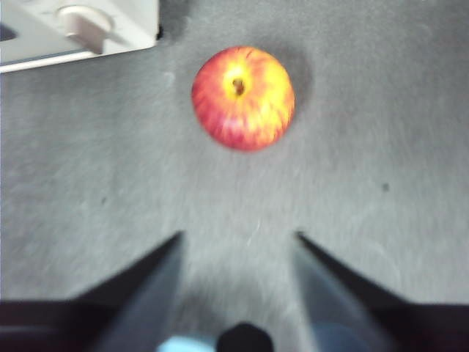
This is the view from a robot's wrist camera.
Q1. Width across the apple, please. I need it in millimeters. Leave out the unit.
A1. 70

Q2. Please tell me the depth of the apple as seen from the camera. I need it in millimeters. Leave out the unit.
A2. 225

